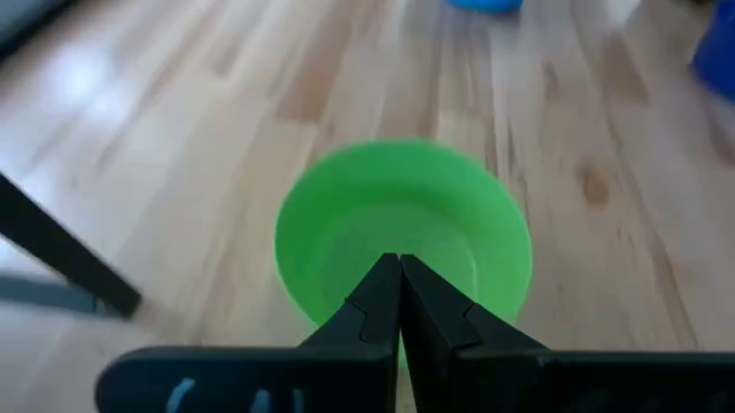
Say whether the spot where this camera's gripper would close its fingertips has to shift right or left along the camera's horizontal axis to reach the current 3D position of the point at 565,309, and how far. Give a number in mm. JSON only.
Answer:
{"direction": "right", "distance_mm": 101}

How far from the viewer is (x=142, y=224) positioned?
9.24 inches

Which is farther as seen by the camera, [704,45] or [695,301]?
[704,45]

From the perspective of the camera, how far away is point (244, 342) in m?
0.195

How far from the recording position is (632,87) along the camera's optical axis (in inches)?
12.86

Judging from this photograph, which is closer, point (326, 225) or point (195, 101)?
point (326, 225)

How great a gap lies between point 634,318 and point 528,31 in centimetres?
29.7

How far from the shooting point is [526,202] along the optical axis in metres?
0.251

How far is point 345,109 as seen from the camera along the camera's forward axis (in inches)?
11.81

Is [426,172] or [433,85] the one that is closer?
[426,172]

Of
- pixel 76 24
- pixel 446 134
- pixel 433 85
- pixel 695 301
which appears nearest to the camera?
pixel 695 301

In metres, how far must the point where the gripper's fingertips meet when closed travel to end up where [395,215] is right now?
0.125

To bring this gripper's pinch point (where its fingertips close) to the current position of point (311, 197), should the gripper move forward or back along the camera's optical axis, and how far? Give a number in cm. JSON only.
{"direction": "forward", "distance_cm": 9.9}

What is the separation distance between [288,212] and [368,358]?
6.64 inches

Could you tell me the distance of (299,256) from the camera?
0.673 ft

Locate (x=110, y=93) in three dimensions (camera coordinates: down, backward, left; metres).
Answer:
(-0.097, -0.305, 0.215)

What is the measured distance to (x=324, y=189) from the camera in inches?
8.39

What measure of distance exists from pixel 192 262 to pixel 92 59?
0.808 feet

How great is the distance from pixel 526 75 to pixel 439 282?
31.0 centimetres

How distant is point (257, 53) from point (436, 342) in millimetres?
342

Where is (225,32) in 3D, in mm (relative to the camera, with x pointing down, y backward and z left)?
(-173, -360, 141)

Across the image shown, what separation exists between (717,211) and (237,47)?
1.322 feet

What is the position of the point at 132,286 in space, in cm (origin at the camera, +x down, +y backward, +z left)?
(4.2, -20.4, 13.1)

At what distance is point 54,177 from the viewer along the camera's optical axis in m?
0.255

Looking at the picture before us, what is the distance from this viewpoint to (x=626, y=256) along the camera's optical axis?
0.230 meters

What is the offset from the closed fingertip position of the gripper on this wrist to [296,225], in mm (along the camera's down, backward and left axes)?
(-11, -95, 50)

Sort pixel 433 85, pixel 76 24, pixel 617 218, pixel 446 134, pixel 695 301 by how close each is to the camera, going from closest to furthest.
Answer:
pixel 695 301
pixel 617 218
pixel 446 134
pixel 433 85
pixel 76 24
